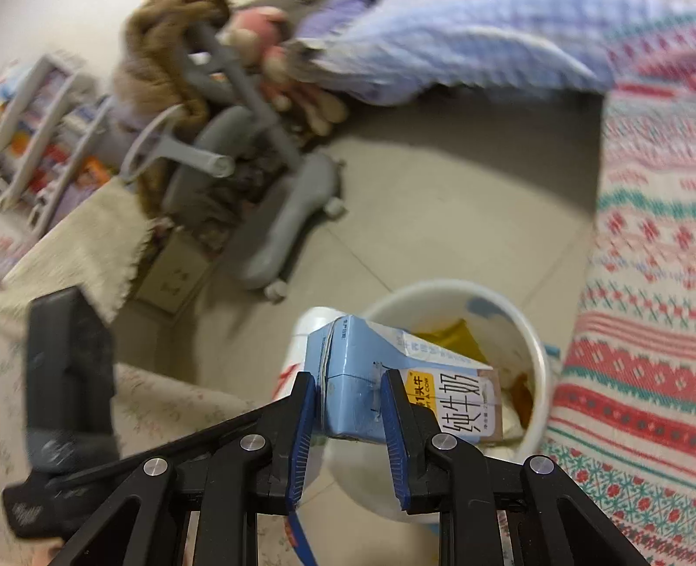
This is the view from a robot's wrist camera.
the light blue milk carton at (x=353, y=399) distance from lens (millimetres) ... 96
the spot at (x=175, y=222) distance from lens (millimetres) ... 1419
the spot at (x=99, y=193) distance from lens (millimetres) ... 926
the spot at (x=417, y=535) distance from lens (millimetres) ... 410
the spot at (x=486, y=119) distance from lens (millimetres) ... 799
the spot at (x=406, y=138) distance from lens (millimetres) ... 1014
